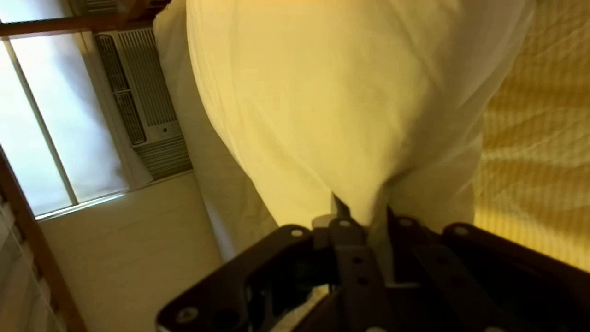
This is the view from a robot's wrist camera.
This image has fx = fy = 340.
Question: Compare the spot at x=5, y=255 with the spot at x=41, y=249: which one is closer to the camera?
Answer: The spot at x=5, y=255.

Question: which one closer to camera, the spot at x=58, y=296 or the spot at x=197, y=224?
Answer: The spot at x=58, y=296.

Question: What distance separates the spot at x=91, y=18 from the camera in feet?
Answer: 4.1 ft.

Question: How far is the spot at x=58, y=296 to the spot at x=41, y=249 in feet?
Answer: 0.7 ft.

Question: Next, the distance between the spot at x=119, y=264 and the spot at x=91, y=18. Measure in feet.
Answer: 3.3 ft.

